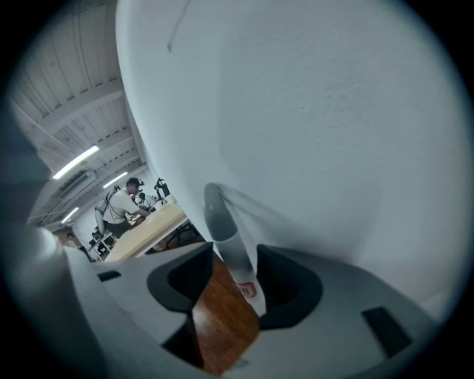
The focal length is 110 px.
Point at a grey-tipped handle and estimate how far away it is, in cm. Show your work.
Position in the image: (221, 225)
Edge pixels: (204, 189), (227, 239)
Span in the image = sqrt((227 - 204)^2 + (239 - 189)^2) = 55 px
Physical span: about 4.5 cm
Depth = focal length * physical span / span in the image = 110 * 4.5 / 55 = 9.0 cm
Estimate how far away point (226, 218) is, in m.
0.085
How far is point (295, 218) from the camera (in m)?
0.051
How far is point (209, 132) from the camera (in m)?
0.061
